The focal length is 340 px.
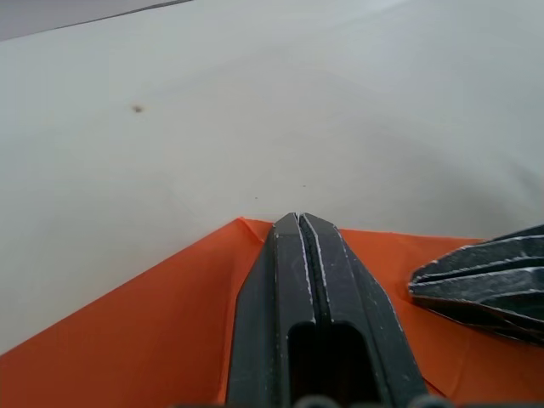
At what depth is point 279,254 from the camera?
69 mm

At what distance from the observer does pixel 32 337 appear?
0.085 m

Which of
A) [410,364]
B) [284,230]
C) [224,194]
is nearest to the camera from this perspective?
[410,364]

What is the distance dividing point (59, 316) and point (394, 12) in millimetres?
302

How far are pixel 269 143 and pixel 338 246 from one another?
8.0 cm

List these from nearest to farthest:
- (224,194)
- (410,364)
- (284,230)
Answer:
(410,364) < (284,230) < (224,194)

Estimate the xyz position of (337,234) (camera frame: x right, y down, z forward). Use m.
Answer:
(0.015, 0.007, 0.080)

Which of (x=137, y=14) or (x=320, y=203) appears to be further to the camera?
(x=137, y=14)

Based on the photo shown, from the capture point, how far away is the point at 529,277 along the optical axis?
0.090m

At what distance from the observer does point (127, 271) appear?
0.097 meters

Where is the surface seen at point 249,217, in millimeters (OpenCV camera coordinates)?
(-8, 5, 117)

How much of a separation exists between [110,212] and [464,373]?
0.377 feet

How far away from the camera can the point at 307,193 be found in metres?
0.129

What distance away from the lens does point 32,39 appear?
0.164 metres

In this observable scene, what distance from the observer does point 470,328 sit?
0.097 meters

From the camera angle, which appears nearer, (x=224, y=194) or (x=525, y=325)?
(x=525, y=325)

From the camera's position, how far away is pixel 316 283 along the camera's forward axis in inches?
2.50

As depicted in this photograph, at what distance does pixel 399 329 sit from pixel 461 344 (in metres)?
0.047

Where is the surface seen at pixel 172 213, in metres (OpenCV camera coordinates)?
(-0.034, 0.004, 0.114)

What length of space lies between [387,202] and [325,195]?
0.025 m

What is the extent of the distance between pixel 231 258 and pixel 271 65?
0.411ft

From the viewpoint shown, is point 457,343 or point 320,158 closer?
point 457,343

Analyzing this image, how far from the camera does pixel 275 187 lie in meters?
0.128
